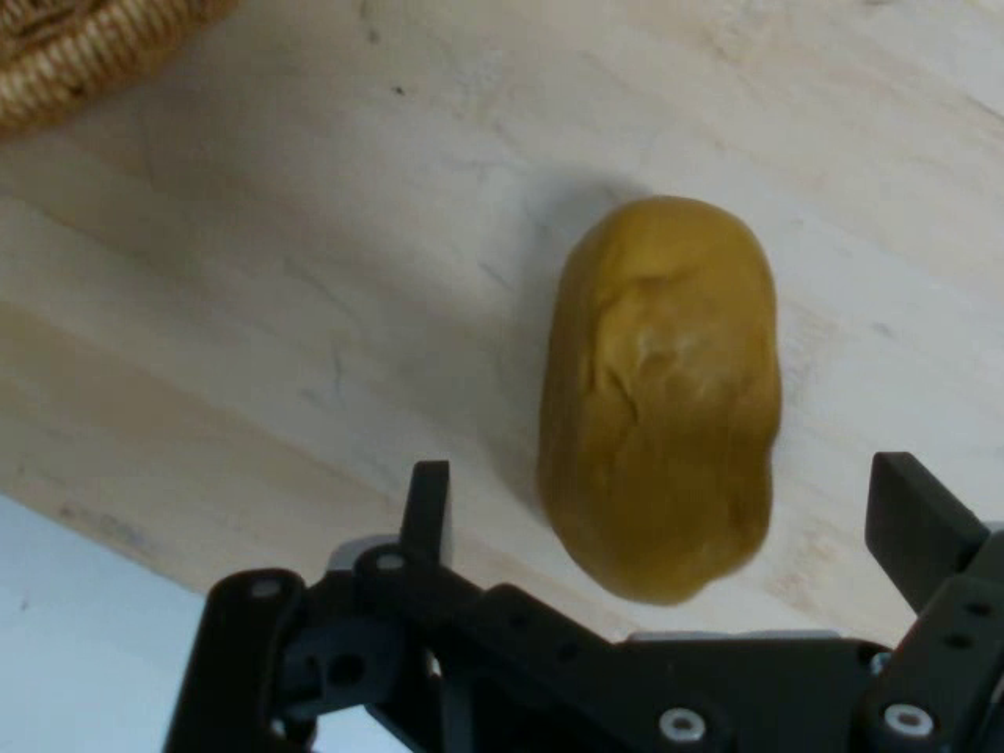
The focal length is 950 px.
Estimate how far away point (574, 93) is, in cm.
24.4
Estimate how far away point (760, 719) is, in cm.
10.2
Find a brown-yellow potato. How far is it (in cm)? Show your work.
Location: (662, 394)
Opposite edges: (641, 601), (682, 198)
Apparent size = √((682 - 641)² + (601 - 198)²) = 405 px
Physical size ≈ 9.0 cm
Depth = focal length × physical size / apparent size = 950 × 9.0 / 405 = 21.1 cm
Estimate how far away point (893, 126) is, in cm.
24.9
